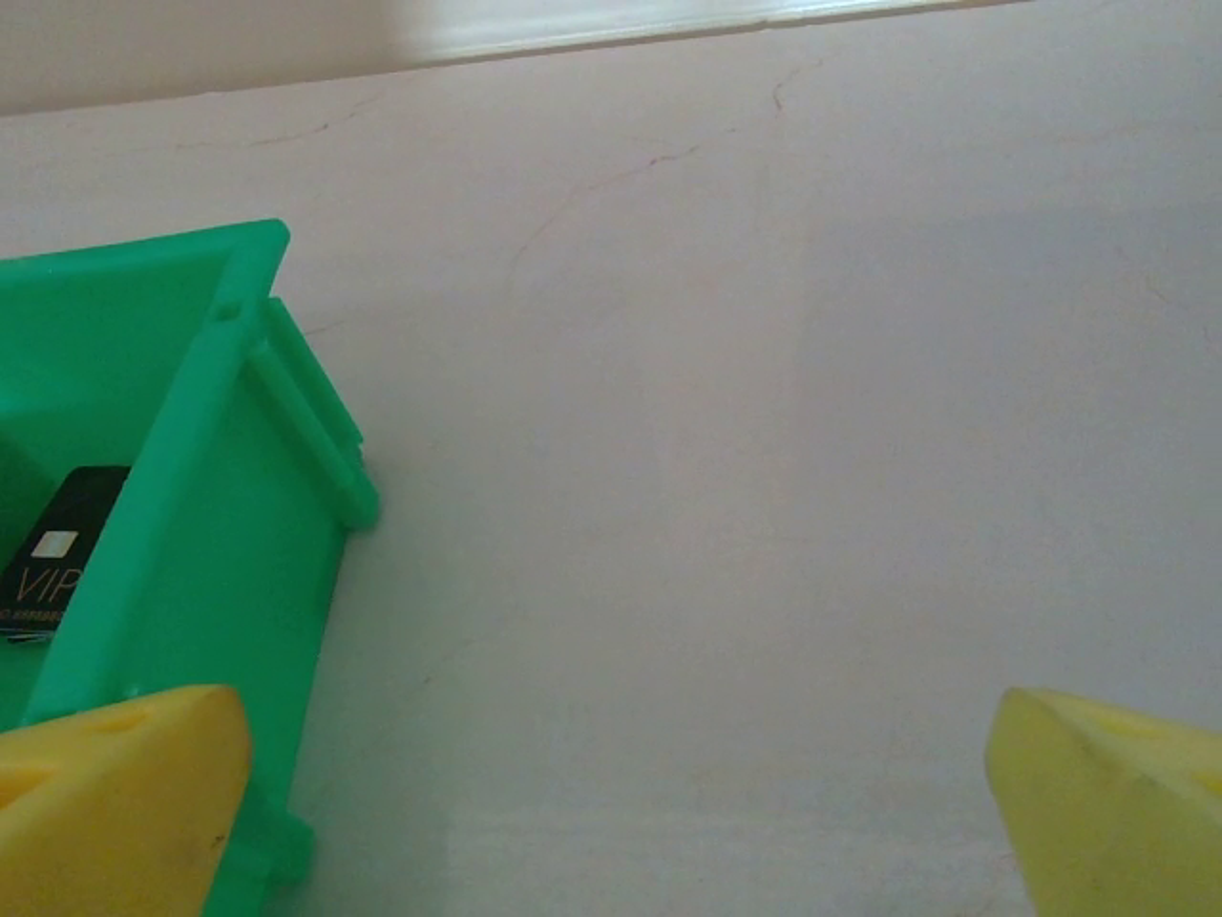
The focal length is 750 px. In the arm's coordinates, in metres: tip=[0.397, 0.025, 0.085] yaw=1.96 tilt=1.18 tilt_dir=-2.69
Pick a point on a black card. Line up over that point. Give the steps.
Black card: pixel (41, 581)
Where the gripper would land: (667, 864)
Offset right in the image: about -0.168 m
Offset up in the image: about 0.069 m
Image right, in the arm's axes = (cos(yaw), sin(yaw)) = (cos(1.96), sin(1.96)) = (-0.379, 0.925)
Image up, in the arm's axes = (-sin(yaw), cos(yaw)) = (-0.925, -0.379)
Move = offset right * image right + offset up * image up = -0.168 * (-0.379, 0.925) + 0.069 * (-0.925, -0.379) = (0.000, -0.182) m
New position = tip + move = (0.397, 0.025) + (0.000, -0.182) = (0.397, -0.157) m
Distance to move = sqrt(0.000^2 + (-0.182)^2) = 0.182 m
Lined up to begin with (within 0.02 m)? 0.182 >= 0.02, so no
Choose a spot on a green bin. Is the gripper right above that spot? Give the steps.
Green bin: pixel (149, 354)
Where the gripper would land: (667, 864)
Offset right in the image: about -0.124 m
Offset up in the image: about 0.107 m
Image right, in the arm's axes = (cos(yaw), sin(yaw)) = (cos(1.96), sin(1.96)) = (-0.379, 0.925)
Image up, in the arm's axes = (-sin(yaw), cos(yaw)) = (-0.925, -0.379)
Move = offset right * image right + offset up * image up = -0.124 * (-0.379, 0.925) + 0.107 * (-0.925, -0.379) = (-0.052, -0.155) m
New position = tip + move = (0.397, 0.025) + (-0.052, -0.155) = (0.345, -0.130) m
Distance to move = sqrt((-0.052)^2 + (-0.155)^2) = 0.163 m
Lined up (within 0.02 m)? 0.163 >= 0.02, so no
